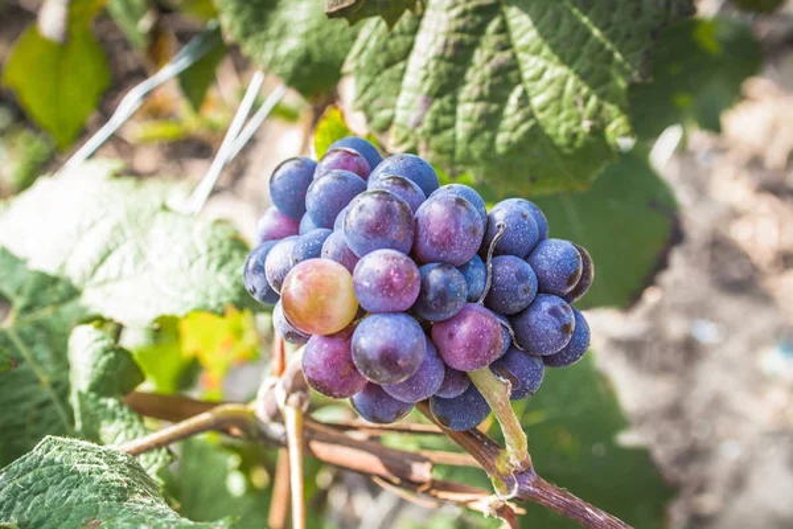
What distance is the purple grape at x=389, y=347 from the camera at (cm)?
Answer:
21.9
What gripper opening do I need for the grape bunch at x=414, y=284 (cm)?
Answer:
8.0
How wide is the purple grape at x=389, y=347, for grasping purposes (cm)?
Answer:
1.6
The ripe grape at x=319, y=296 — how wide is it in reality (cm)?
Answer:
1.7
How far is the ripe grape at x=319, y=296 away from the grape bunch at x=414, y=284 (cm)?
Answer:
2.1
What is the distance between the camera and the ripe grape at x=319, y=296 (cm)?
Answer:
22.3
